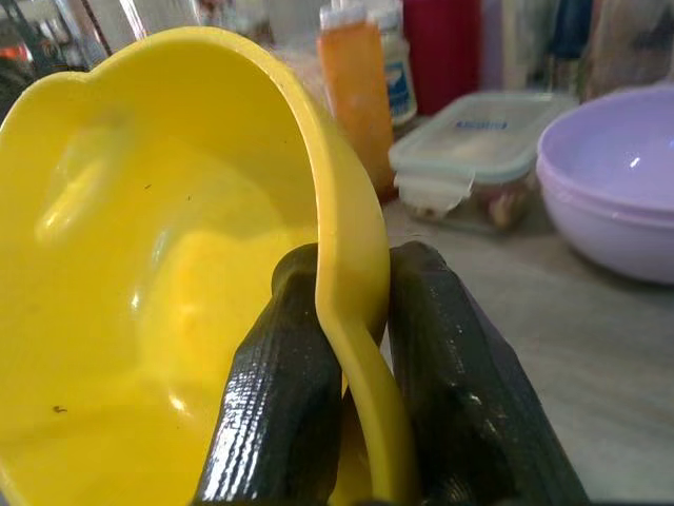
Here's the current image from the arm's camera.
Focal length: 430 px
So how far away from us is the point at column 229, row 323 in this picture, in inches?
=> approximately 5.9in
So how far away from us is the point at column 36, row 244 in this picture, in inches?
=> approximately 6.0in
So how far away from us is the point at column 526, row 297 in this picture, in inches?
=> approximately 10.1in
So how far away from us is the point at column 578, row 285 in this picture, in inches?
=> approximately 10.0in
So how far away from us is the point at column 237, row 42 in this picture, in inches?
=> approximately 3.2in
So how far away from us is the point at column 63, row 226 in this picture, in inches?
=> approximately 6.1in
